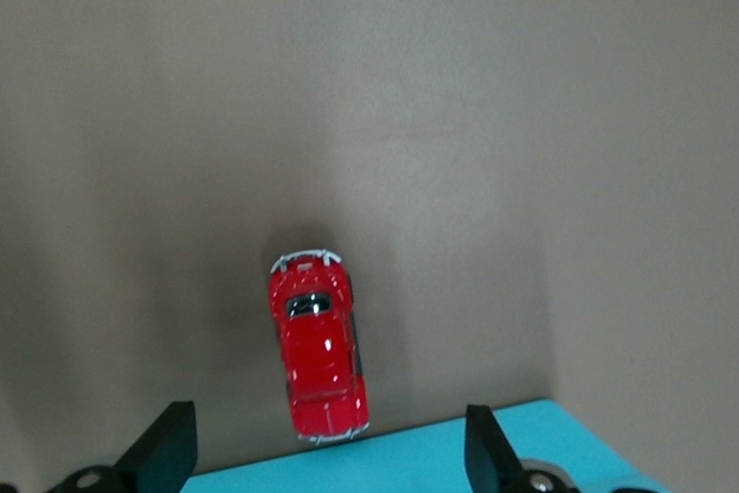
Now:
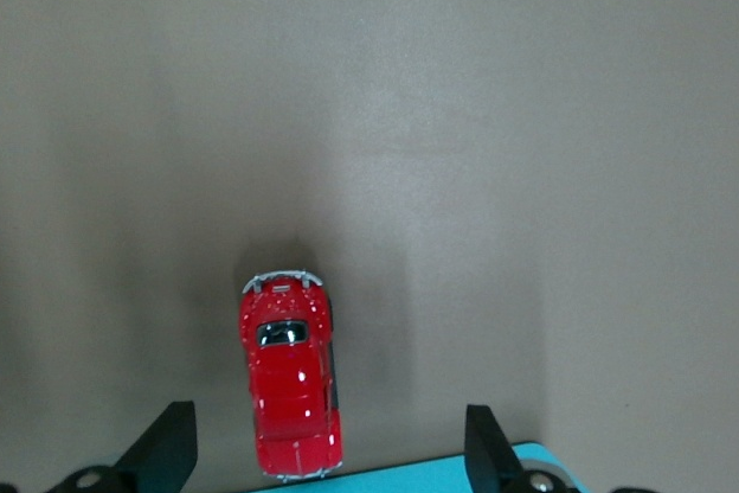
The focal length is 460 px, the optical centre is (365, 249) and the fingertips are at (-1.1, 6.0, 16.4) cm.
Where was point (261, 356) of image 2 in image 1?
[290, 327]
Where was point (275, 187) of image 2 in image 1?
[293, 176]
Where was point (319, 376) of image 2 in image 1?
[343, 344]
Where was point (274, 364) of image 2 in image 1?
[302, 334]
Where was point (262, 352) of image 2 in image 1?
[291, 323]
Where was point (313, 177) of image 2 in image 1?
[327, 164]
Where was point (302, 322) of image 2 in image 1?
[325, 296]
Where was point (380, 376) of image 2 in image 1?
[399, 343]
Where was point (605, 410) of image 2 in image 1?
[611, 365]
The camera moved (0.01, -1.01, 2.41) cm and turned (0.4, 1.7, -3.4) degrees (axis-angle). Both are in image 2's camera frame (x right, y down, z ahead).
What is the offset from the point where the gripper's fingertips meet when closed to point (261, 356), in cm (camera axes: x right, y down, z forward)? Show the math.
Same point in image 1: (290, 327)
Lens distortion: small
Corrected for the turn = (290, 327) rotated by (-0.4, -1.7, 3.4) degrees = (271, 326)
Disparity in y = 326 - 356 = -30 px
Pixels from centre = 326 - 249 = 77 px
Depth = (focal length × move down - pixels from centre × move ahead) / disparity = (460 × (-1.01) - 77 × 2.41) / (-30) = (-464.6 - 185.57) / (-30) = -650.17 / (-30) = 21.7 cm
Right of the camera = (x - centre x) × depth / focal length = (261 - 365) × 21.7 / 460 = -4.9 cm
Down from the camera = (y - centre y) × depth / focal length = (356 - 249) × 21.7 / 460 = 5.0 cm
From the fingertips = (right, down, depth) - fingertips = (-4.9, 5.0, 21.7) - (-1.1, 6.0, 16.4) = (-3.8, -1.0, 5.3) cm
Between the fingers? no
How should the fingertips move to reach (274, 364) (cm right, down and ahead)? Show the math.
Same point in image 1: (302, 334)
Lens distortion: small
Corrected for the turn = (302, 334) rotated by (-0.4, -1.7, 3.4) degrees = (283, 333)
Disparity in y = 333 - 364 = -31 px
Pixels from centre = 333 - 249 = 84 px
Depth = (focal length × move down - pixels from centre × move ahead) / disparity = (460 × (-1.01) - 84 × 2.41) / (-31) = (-464.6 - 202.44) / (-31) = -667.04 / (-31) = 21.5 cm
Right of the camera = (x - centre x) × depth / focal length = (274 - 365) × 21.5 / 460 = -4.3 cm
Down from the camera = (y - centre y) × depth / focal length = (364 - 249) × 21.5 / 460 = 5.4 cm
From the fingertips = (right, down, depth) - fingertips = (-4.3, 5.4, 21.5) - (-1.1, 6.0, 16.4) = (-3.2, -0.6, 5.1) cm
Between the fingers? no
